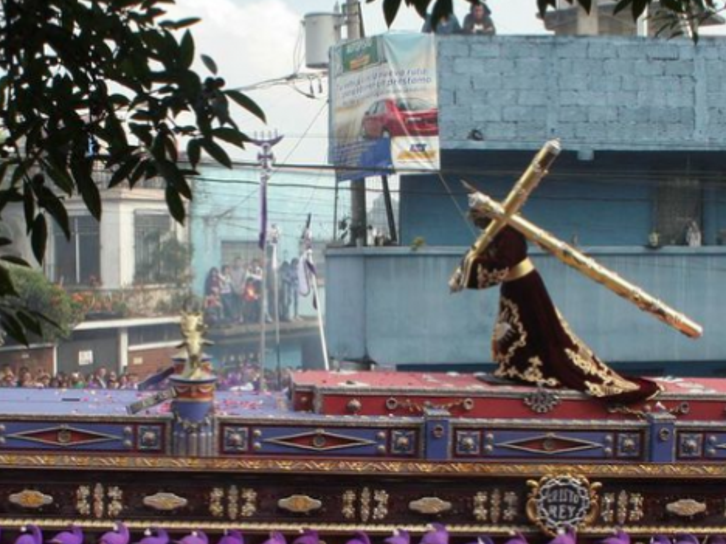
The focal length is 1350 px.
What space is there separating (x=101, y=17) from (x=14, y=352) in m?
25.8

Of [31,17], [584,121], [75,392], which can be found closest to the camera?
[31,17]

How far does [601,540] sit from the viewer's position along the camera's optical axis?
42.8 feet

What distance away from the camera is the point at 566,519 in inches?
514

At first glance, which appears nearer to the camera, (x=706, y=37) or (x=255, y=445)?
(x=255, y=445)

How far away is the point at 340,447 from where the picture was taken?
42.1 ft

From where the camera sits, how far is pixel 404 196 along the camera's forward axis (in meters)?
24.9

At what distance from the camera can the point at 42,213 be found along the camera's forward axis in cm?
506

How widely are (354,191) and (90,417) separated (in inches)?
497

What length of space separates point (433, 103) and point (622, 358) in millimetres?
6159

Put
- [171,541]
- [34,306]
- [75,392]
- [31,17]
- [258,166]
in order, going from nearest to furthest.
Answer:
[31,17], [171,541], [75,392], [258,166], [34,306]

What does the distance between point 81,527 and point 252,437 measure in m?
1.81

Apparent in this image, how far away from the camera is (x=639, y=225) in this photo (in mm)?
25935

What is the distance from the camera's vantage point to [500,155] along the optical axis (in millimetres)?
24709

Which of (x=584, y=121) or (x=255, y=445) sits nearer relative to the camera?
(x=255, y=445)

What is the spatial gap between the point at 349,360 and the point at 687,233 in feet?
22.1

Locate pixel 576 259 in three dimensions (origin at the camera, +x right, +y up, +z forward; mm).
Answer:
(2205, 126, 14378)

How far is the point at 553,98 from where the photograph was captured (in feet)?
80.1

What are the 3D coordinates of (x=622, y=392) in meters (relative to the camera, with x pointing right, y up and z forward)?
(2.53, -1.19, 13.57)

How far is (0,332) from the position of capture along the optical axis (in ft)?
66.9

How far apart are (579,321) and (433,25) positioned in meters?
19.8

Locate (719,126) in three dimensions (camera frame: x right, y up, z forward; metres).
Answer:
(6.33, 2.60, 25.00)

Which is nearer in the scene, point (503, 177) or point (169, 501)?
point (169, 501)
